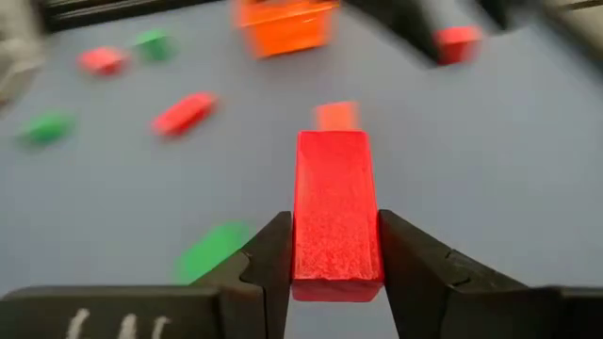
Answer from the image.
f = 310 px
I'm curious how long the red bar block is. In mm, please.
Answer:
60 millimeters or so.
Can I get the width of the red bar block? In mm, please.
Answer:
It's about 26 millimeters across.
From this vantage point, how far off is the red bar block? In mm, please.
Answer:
I'd estimate 97 millimeters.
